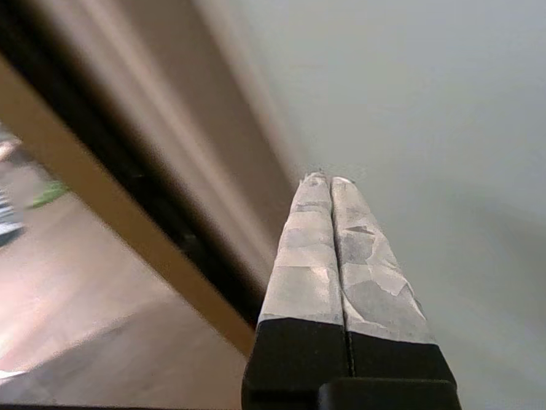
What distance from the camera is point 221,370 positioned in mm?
1130

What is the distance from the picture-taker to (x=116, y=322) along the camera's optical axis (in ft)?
4.885

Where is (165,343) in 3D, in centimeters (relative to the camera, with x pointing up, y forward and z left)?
(-45.4, 130.2, 35.0)

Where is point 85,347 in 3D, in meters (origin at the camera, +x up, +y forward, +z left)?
(-0.515, 1.448, 0.677)

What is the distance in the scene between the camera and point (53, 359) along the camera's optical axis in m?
1.402

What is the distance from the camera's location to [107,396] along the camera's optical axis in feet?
4.115

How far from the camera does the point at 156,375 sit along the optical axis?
1.235 m

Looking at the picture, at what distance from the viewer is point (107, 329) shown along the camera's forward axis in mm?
1480

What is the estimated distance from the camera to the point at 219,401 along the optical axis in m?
1.058

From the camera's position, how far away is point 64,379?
136.8 cm

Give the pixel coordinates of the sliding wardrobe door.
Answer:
(478, 139)
